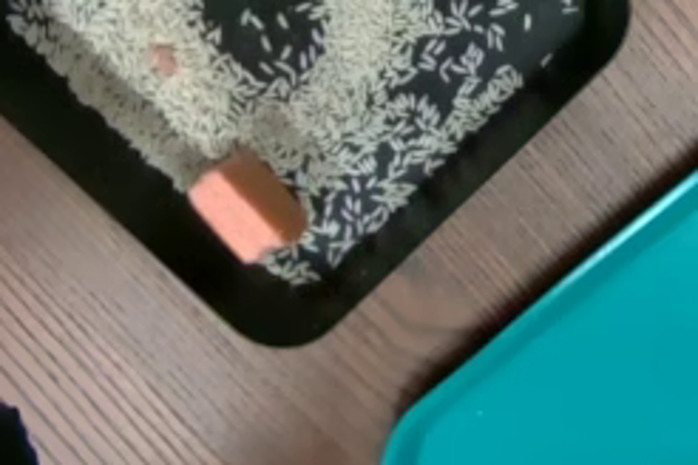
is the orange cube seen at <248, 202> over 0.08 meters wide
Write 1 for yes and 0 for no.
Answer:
0
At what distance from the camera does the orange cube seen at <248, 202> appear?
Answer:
Roughly 323 millimeters from the viewpoint.
